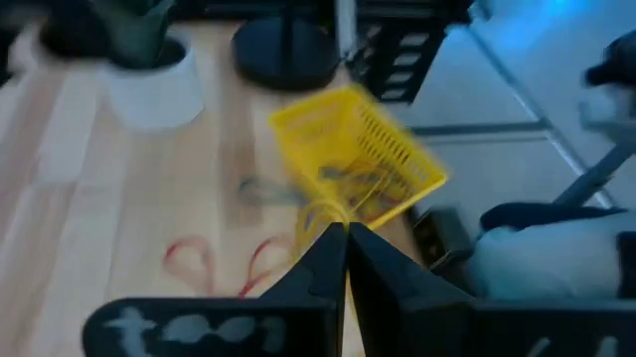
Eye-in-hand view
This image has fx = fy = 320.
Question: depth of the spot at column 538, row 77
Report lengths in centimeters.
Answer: 206.7cm.

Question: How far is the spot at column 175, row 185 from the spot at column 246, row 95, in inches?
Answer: 6.2in.

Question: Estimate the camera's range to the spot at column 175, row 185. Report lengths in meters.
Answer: 0.326m.

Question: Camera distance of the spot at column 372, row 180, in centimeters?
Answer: 34.7cm.

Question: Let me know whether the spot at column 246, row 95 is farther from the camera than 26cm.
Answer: Yes.

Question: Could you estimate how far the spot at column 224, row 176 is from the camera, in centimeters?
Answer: 34.1cm.

